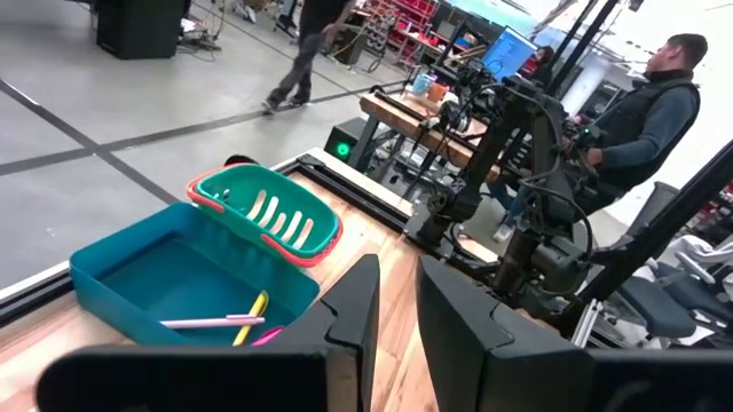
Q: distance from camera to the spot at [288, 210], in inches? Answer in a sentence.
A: In this image, the depth of the spot at [288, 210] is roughly 27.2 inches.
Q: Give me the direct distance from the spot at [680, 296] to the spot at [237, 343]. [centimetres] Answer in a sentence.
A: The actual distance between the spot at [680, 296] and the spot at [237, 343] is close to 286.3 centimetres.
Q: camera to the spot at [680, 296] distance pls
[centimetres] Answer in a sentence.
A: From where the picture was taken, the spot at [680, 296] is about 232.9 centimetres away.
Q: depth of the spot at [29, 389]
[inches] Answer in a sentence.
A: The estimated depth of the spot at [29, 389] from the camera is 14.1 inches.
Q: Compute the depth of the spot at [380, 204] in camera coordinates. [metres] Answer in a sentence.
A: The distance between the lens and the spot at [380, 204] is 0.951 metres.
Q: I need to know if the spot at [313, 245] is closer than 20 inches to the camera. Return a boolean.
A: False
